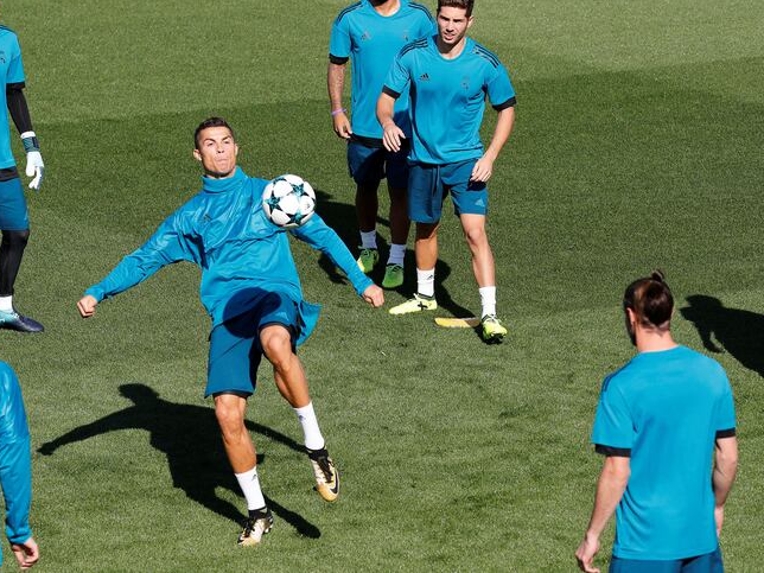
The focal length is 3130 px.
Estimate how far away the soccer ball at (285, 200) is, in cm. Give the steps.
Endpoints: (261, 200), (316, 200)
Actual span: about 30.4 cm
Apparent span = 316 - 261 = 55 px
Distance = focal length * actual span / apparent span = 3130 * 30.4 / 55 = 1730.0 cm
